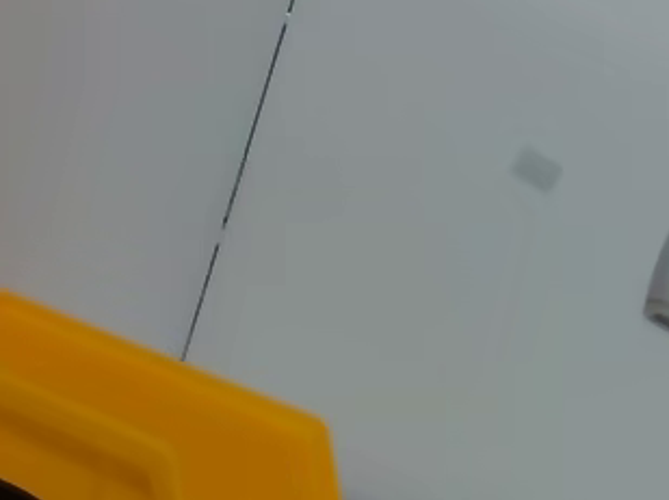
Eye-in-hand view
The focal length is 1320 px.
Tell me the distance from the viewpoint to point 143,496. 448 millimeters.
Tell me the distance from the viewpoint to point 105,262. 799 millimeters.
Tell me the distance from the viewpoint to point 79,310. 785 millimeters.
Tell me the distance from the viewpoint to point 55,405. 458 millimeters.
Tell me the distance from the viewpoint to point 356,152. 920 millimeters.
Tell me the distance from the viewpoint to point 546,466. 885 millimeters.
